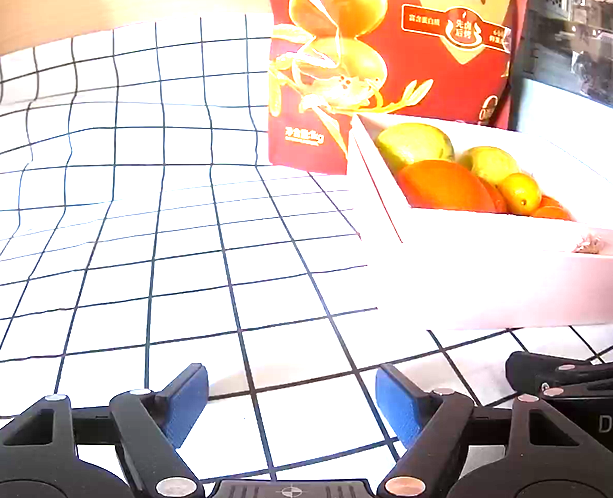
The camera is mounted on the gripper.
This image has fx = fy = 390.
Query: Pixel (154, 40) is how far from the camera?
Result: 0.338 metres
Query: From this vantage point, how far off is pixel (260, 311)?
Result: 0.201 metres
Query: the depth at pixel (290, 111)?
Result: 0.356 metres
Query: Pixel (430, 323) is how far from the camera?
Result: 0.187 metres
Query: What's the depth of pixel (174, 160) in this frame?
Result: 0.343 metres
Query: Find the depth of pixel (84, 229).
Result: 0.277 metres
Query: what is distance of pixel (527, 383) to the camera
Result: 0.144 metres
